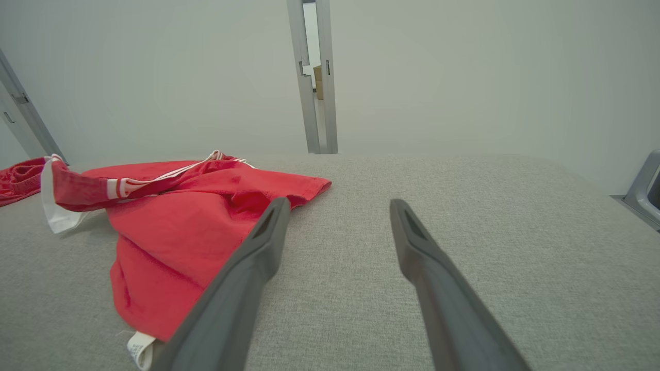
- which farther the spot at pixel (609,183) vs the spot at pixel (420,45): The spot at pixel (609,183).
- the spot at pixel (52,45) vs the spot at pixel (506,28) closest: The spot at pixel (506,28).
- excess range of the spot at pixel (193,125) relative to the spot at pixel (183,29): 14 centimeters.
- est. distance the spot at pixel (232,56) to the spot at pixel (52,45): 59 centimeters.
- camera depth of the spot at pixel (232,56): 69 centimeters.
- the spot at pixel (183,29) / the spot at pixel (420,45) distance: 62 centimeters.
